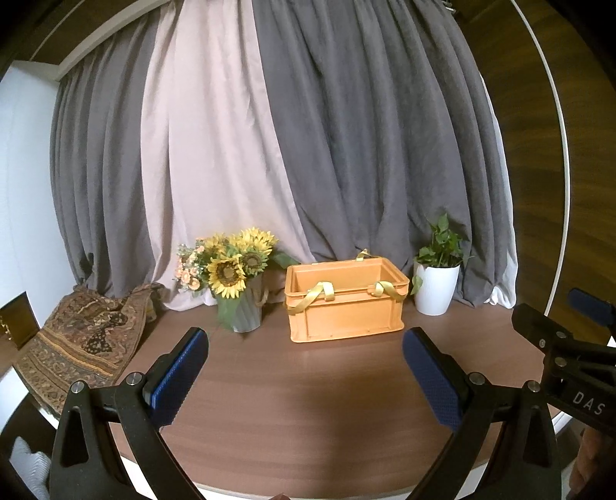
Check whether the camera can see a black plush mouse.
no
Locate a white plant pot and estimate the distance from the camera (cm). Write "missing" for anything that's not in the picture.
column 437, row 289, 56.0 centimeters
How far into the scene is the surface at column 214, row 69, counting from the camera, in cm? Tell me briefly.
The depth of the surface at column 214, row 69 is 49.7 centimeters.
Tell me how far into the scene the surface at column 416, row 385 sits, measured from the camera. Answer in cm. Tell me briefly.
The depth of the surface at column 416, row 385 is 38.1 centimeters.
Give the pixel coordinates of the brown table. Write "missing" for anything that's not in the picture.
column 308, row 404
